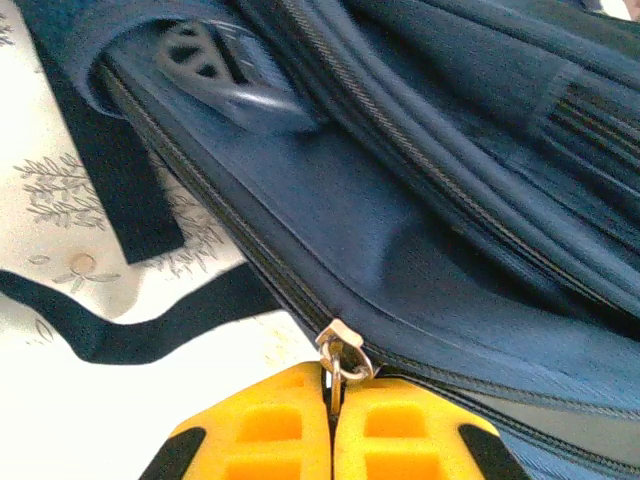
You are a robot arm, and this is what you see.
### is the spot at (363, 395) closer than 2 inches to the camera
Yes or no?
no

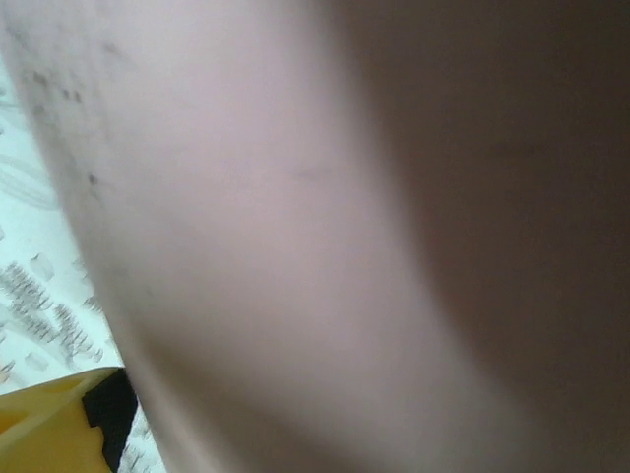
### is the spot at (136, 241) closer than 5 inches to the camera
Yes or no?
yes

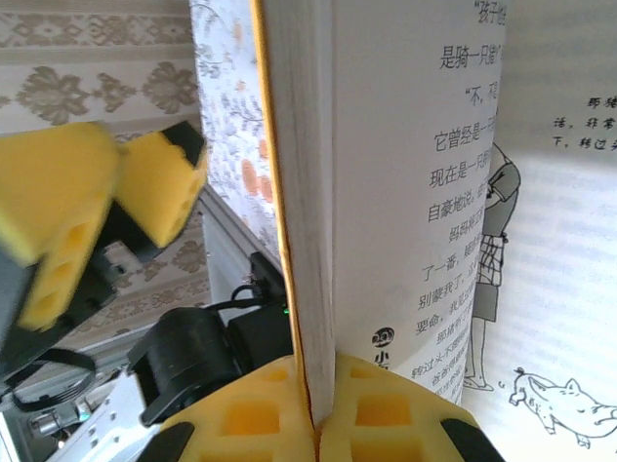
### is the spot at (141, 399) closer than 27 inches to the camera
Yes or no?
yes

